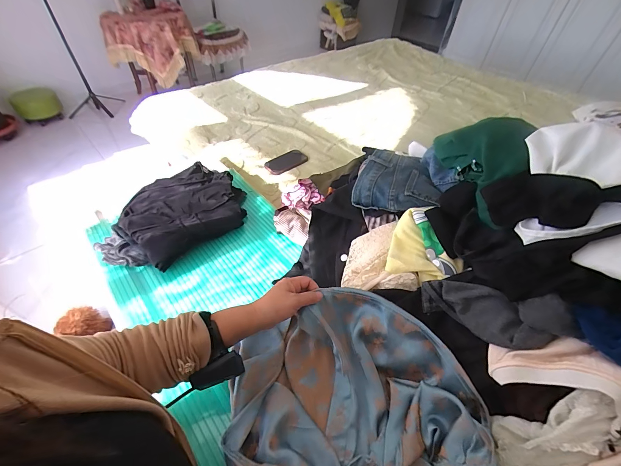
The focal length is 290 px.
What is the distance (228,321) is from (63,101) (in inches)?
79.48

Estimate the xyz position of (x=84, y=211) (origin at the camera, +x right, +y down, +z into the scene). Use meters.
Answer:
(-1.172, -0.113, 1.489)

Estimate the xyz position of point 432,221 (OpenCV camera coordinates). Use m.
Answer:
(0.216, -0.020, 0.509)

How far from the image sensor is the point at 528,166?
0.41 m

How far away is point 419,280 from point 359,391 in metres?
0.21

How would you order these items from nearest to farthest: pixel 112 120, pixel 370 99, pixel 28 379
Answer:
pixel 28 379, pixel 370 99, pixel 112 120

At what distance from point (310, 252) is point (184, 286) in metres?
0.28

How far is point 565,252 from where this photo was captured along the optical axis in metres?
0.36

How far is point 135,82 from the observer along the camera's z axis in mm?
1781

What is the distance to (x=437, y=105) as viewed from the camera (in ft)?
4.45

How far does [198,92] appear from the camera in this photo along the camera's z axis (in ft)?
3.85

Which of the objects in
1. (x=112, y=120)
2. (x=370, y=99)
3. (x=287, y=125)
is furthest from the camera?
(x=112, y=120)

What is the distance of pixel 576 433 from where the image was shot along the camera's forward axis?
35.3 centimetres

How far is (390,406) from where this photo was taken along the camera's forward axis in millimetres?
451

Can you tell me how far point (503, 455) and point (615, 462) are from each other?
0.12 m

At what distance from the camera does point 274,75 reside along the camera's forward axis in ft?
4.81

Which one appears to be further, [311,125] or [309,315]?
[311,125]

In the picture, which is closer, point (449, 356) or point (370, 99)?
point (449, 356)

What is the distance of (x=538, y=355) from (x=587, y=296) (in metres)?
0.10

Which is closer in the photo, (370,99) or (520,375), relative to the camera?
(520,375)

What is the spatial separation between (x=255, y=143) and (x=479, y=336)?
3.003ft

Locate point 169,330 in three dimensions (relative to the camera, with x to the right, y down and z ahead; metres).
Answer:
(-0.196, 0.136, 0.399)

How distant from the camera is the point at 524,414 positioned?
41.3 cm
